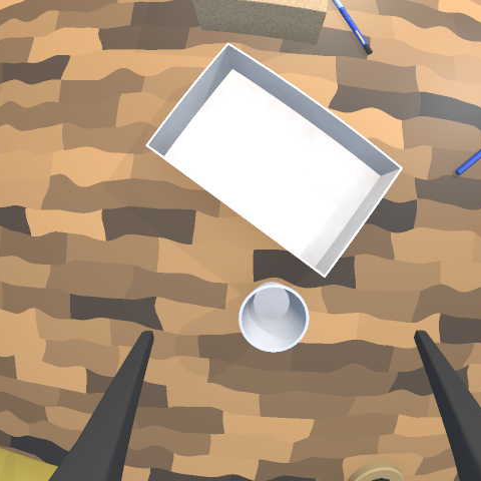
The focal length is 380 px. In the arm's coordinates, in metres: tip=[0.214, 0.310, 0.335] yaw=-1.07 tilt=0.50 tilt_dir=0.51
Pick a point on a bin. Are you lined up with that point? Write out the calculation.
Bin: pixel (276, 157)
Spot straight below the gripper: (267, 253)
Offset right in the picture ≈ 0.010 m
Offset up in the picture ≈ 0.118 m
Picture right, in the arm's axes = (cos(yaw), sin(yaw)) = (cos(-1.07), sin(-1.07)) = (0.480, -0.877)
Picture up, in the arm's axes = (-sin(yaw), cos(yaw)) = (0.877, 0.480)
Move = offset right × picture right + offset up × picture up = 0.010 × (0.480, -0.877) + 0.118 × (0.877, 0.480) = (0.108, 0.048) m
Goal = tip + move = (0.214, 0.310) + (0.108, 0.048) = (0.322, 0.358) m
Distance to move = √(0.108² + 0.048²) = 0.118 m
Lined up (within 0.02 m)? 0.118 ≥ 0.02, so no
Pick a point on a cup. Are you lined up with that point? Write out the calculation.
Cup: pixel (274, 318)
Spot straight below the gripper: (267, 253)
Offset right in the picture ≈ 0.010 m
Offset up in the picture ≈ -0.080 m
Picture right, in the arm's axes = (cos(yaw), sin(yaw)) = (cos(-1.07), sin(-1.07)) = (0.480, -0.877)
Picture up, in the arm's axes = (-sin(yaw), cos(yaw)) = (0.877, 0.480)
Move = offset right × picture right + offset up × picture up = 0.010 × (0.480, -0.877) + (-0.080) × (0.877, 0.480) = (-0.065, -0.047) m
Goal = tip + move = (0.214, 0.310) + (-0.065, -0.047) = (0.149, 0.263) m
Distance to move = √((-0.065)² + (-0.047)²) = 0.080 m
Lined up (within 0.02 m)? 0.080 ≥ 0.02, so no
